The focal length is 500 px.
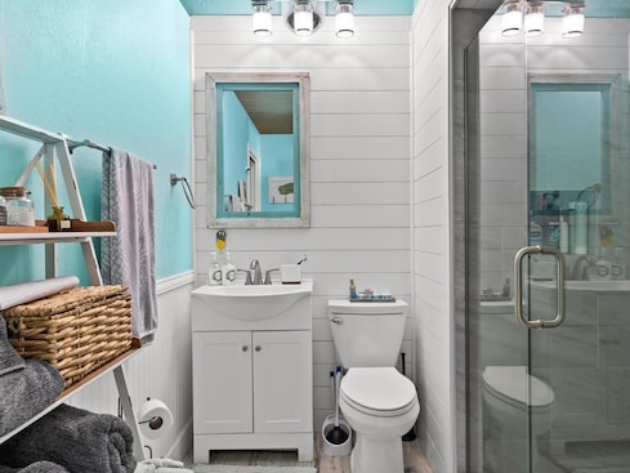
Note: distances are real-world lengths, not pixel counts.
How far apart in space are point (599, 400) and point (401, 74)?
7.12 feet

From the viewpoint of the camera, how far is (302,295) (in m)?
2.51

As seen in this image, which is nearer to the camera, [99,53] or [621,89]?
[621,89]

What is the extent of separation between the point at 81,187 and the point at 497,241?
148 cm

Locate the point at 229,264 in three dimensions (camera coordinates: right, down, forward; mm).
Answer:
(-482, 160, 2869)

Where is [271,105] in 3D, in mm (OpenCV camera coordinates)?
(-263, -791, 3011)

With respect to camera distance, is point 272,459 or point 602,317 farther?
point 272,459

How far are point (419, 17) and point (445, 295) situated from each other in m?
1.52

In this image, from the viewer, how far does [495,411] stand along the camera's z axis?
1.94 metres

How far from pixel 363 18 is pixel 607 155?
2091mm

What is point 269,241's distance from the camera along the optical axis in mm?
2973

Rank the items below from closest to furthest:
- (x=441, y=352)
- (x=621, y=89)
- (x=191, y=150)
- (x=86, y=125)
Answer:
(x=621, y=89) → (x=86, y=125) → (x=441, y=352) → (x=191, y=150)

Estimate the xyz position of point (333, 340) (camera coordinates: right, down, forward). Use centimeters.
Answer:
(10, 60, 293)

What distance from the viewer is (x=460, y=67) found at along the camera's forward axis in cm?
210

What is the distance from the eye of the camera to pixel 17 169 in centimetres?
126

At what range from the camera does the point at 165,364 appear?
7.87ft

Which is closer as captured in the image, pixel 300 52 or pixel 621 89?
pixel 621 89

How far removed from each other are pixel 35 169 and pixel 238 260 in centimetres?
168

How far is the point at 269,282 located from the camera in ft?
9.42

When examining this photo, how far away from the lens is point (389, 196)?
2976 mm

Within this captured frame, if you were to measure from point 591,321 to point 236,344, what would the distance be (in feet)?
5.55

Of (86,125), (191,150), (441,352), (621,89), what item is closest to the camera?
(621,89)

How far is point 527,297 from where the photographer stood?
64.1 inches
